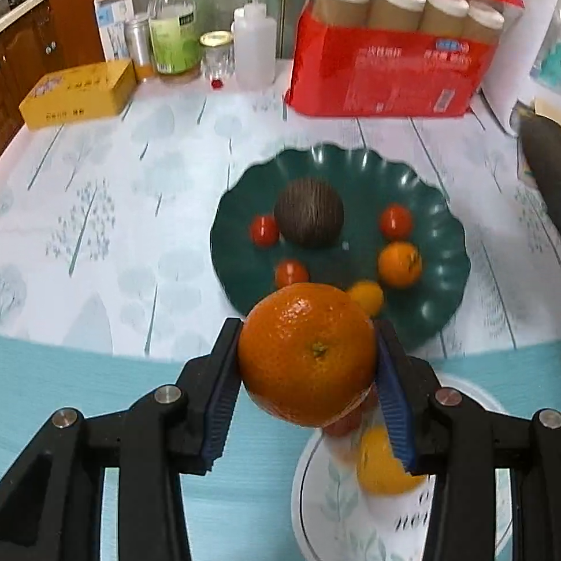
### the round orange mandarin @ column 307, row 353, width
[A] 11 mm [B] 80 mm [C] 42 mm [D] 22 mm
C

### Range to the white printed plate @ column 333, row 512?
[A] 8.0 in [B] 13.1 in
A

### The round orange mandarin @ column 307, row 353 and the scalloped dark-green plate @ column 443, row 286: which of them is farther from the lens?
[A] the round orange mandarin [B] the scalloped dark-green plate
B

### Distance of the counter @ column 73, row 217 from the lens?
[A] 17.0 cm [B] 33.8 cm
B

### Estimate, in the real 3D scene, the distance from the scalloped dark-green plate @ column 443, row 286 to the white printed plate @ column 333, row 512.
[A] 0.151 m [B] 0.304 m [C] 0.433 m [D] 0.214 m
D

